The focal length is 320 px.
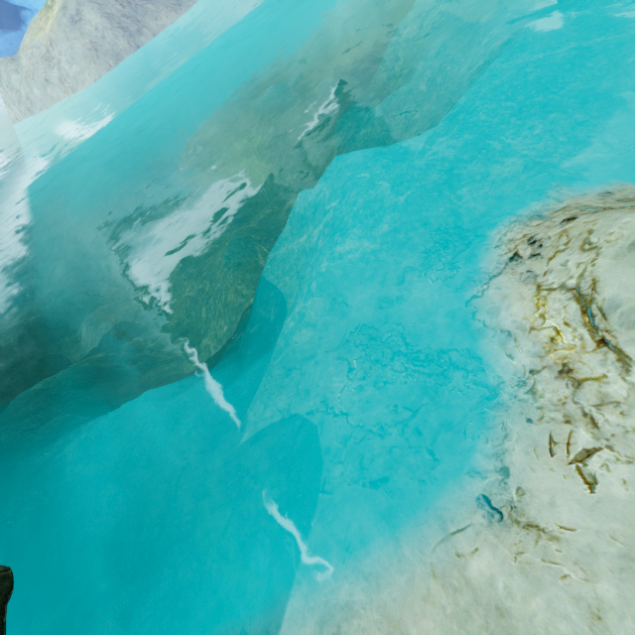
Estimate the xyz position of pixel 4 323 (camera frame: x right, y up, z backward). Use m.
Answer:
(-23.37, -0.48, -23.70)

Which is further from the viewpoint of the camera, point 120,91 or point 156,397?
point 120,91

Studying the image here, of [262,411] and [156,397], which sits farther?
[156,397]

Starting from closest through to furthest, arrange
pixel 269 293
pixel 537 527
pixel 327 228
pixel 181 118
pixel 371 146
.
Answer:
pixel 537 527, pixel 327 228, pixel 269 293, pixel 371 146, pixel 181 118

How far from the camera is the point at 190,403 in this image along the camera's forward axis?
7316 mm

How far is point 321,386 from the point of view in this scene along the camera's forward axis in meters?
5.56

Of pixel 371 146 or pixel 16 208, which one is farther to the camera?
pixel 16 208

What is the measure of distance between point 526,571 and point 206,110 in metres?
28.5

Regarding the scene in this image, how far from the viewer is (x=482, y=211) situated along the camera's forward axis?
18.7ft

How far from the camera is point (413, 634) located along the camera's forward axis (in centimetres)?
293

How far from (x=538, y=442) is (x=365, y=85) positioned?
2166 cm

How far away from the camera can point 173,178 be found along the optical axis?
2258 centimetres

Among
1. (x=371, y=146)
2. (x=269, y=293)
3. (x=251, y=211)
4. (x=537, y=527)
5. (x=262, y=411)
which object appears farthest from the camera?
(x=251, y=211)

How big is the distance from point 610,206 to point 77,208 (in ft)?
95.4

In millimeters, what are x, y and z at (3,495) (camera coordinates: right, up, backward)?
(-7178, -4071, -7258)

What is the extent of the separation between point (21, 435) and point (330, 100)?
21677 mm

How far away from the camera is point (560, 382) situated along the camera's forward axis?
3.56 m

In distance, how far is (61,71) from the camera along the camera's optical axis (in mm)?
25031

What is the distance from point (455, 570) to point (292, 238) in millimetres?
8542

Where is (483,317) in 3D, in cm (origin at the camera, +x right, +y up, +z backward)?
(236, 1, -450)

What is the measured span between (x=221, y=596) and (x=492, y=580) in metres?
3.34

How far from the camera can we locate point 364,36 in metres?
21.0

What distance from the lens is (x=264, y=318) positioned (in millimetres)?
9367
